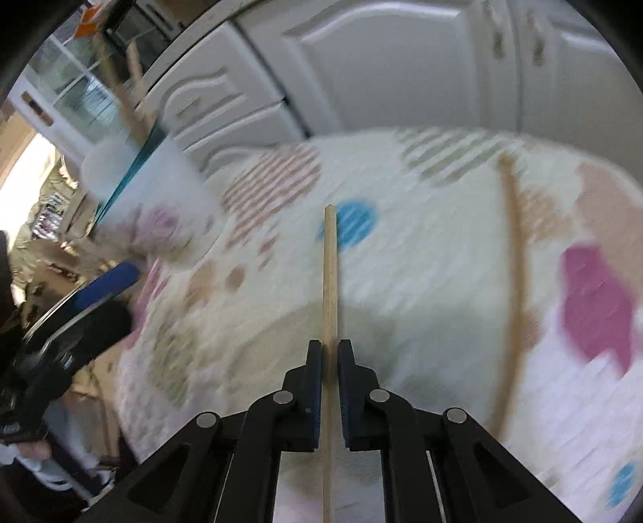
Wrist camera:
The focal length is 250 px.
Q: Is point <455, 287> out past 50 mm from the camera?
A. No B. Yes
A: B.
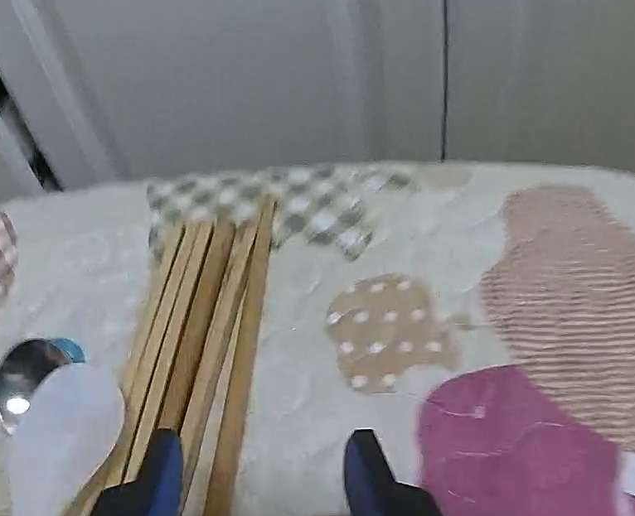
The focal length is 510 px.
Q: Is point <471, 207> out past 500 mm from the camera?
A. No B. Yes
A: A.
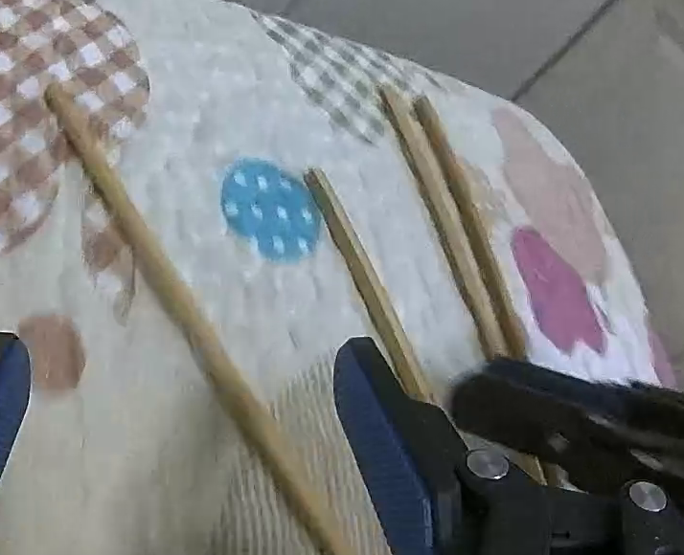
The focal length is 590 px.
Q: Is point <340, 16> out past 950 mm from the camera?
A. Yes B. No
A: B.
